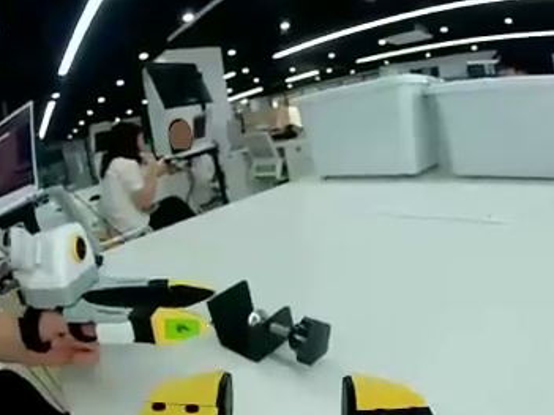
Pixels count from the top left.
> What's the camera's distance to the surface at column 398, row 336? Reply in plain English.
It's 0.267 m away.
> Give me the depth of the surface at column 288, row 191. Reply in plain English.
I'd estimate 1.009 m.
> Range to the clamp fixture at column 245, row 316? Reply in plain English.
Roughly 0.292 m.
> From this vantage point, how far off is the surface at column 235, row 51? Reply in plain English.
It's 5.180 m away.
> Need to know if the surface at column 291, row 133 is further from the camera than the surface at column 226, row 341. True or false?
True.
